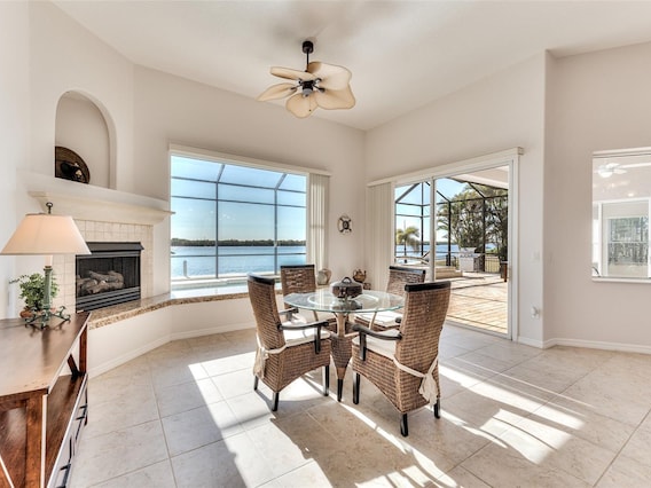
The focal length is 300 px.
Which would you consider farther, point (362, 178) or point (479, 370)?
point (362, 178)

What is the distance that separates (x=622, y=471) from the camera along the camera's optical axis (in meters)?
1.79

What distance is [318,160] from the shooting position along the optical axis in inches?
216

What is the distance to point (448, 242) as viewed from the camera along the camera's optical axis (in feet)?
16.0

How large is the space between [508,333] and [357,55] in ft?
13.2

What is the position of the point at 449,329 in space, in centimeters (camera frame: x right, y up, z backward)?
(182, -126, -456)

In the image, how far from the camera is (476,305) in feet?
16.3

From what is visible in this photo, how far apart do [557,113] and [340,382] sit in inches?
164

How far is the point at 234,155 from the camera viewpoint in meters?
4.45

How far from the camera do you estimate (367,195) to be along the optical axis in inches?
242

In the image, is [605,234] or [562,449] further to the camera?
[605,234]

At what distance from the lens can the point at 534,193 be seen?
3.85 m

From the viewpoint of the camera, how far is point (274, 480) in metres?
1.63

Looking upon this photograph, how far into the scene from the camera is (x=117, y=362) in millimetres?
2968

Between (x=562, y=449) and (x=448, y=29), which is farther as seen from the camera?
(x=448, y=29)

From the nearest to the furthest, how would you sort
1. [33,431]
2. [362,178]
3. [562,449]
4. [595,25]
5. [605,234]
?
[33,431] → [562,449] → [595,25] → [605,234] → [362,178]

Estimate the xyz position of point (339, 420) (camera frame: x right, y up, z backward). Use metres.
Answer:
(0.10, -1.28, -2.18)

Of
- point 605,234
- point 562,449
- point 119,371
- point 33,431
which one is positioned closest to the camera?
point 33,431

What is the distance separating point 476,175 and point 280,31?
3.24 meters

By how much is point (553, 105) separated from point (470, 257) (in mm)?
2156

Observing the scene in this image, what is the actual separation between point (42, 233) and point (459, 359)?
382 cm

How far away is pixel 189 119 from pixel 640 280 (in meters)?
6.05

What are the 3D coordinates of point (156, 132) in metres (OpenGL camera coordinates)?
(-2.26, 1.49, -3.88)
